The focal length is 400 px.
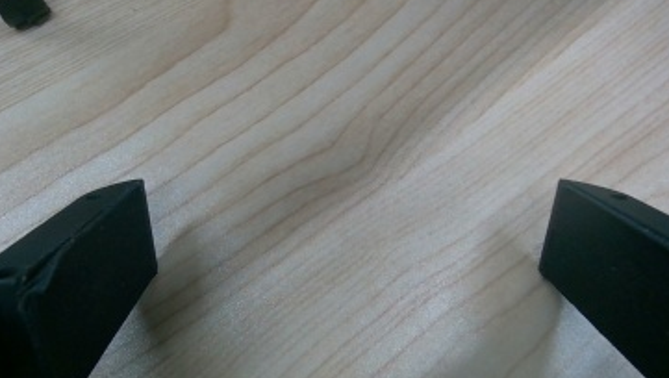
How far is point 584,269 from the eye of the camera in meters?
0.089

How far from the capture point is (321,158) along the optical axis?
141 millimetres

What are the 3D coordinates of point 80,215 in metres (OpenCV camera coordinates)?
(-0.046, 0.005, 0.071)

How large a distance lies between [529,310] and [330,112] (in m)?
0.093

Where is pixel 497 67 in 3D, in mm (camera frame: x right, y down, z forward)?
(65, -49, 165)

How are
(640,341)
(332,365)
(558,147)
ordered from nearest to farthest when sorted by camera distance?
1. (640,341)
2. (332,365)
3. (558,147)

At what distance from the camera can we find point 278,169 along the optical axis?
13.8cm

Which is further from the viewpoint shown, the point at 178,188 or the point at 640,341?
the point at 178,188

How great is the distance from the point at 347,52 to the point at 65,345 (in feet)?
0.451

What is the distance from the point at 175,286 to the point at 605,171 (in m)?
0.151

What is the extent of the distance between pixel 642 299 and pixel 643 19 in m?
0.162

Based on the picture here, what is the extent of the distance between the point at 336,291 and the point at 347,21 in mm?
113

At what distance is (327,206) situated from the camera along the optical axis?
0.439 feet

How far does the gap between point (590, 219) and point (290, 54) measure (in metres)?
0.119

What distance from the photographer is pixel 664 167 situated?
0.149 meters

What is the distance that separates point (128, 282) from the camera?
80 millimetres

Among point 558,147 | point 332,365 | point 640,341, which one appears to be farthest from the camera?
point 558,147

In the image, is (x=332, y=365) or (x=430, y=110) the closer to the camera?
(x=332, y=365)

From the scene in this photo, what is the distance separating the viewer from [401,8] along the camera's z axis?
0.176 m

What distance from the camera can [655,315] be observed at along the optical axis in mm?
75

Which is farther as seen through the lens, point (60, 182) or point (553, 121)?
point (553, 121)

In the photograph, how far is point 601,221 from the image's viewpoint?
84 millimetres

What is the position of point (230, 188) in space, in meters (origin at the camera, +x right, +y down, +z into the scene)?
(-0.035, 0.000, 0.134)
